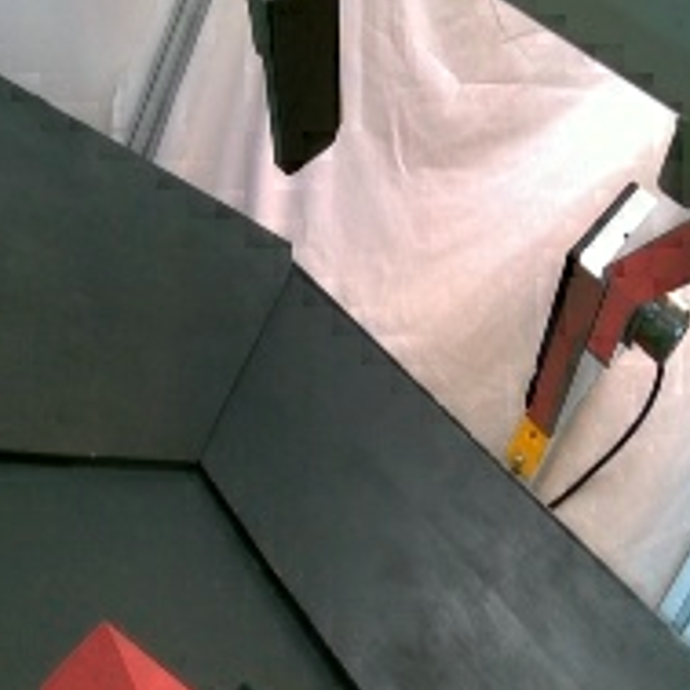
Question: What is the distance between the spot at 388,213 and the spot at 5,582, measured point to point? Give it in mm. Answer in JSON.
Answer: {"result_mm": 549}

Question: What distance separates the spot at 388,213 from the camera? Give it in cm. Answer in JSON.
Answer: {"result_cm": 75.8}

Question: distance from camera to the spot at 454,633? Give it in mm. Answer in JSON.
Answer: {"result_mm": 429}

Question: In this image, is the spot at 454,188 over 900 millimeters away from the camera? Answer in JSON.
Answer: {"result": false}

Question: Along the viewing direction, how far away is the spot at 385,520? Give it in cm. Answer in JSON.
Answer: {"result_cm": 48.7}

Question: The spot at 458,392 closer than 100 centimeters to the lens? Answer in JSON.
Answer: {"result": true}

